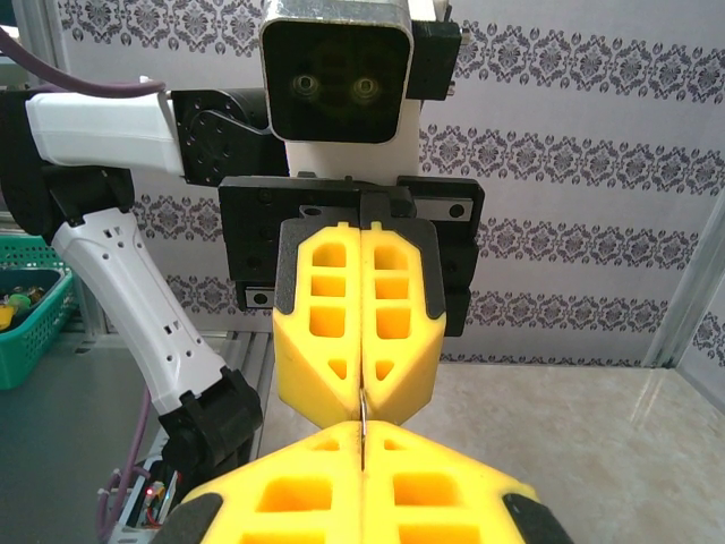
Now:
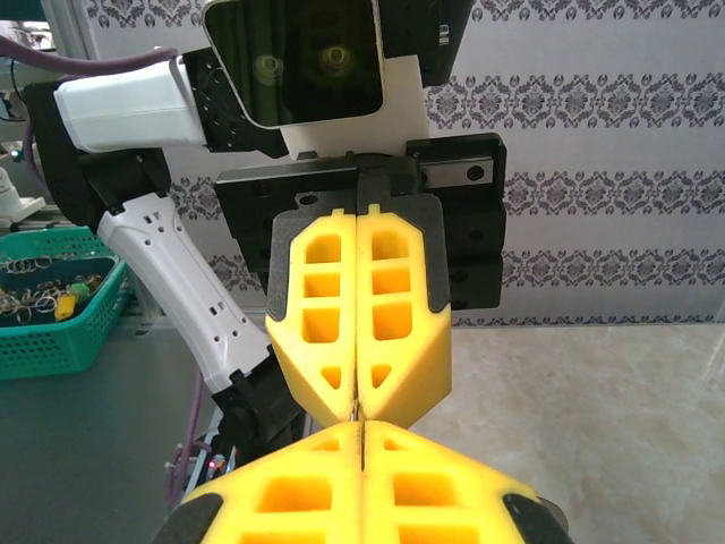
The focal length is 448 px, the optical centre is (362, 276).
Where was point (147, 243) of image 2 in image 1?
[105, 257]
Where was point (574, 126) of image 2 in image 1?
[524, 178]
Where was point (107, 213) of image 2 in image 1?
[65, 224]
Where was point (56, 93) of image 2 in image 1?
[28, 103]
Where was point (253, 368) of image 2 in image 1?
[204, 390]
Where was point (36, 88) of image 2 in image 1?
[7, 96]
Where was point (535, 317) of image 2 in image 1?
[481, 355]
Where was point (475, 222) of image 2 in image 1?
moved
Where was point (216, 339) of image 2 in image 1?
[169, 358]
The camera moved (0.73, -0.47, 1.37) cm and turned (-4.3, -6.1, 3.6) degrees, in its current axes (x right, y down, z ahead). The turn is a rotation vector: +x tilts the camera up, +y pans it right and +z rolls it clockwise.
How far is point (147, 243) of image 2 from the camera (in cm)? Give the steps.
Same point in image 1: (105, 257)
Lens distortion: small
With the camera's turn undone = (105, 257) rotated by (4.3, 6.1, -3.6) degrees = (162, 239)
Shift in x = 162 - 147 = 15 px
Pixels from centre = 162 - 362 = -200 px
Depth = (focal length × move right - pixels from centre × move ahead) / shift = (448 × 0.73 - (-200) × 1.37) / 15 = (327.04 - (-274)) / 15 = 601.04 / 15 = 40.1 cm
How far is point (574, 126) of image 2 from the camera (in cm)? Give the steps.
Same point in image 1: (524, 178)
Lens distortion: small
With the camera's turn undone = (524, 178) rotated by (4.3, 6.1, -3.6) degrees = (576, 124)
Shift in x = 576 - 574 = 2 px, too small to triangulate
Depth by eye ≈ 63.1 cm
